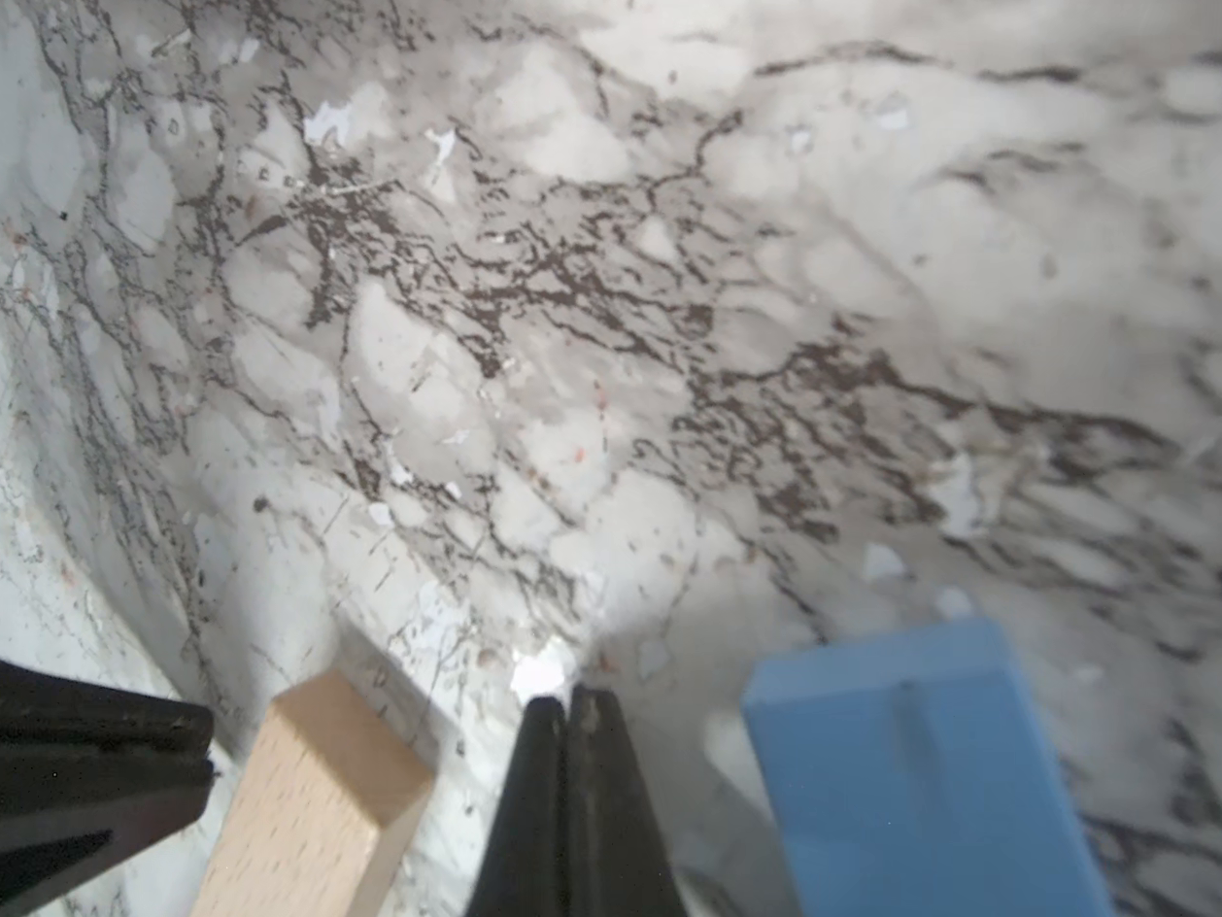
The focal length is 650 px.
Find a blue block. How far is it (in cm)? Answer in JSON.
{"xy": [933, 840], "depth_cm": 6.7}
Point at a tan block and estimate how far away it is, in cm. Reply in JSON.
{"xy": [331, 788], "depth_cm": 10.6}
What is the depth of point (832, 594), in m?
0.085
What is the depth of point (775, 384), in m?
0.089
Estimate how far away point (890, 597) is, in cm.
8.2
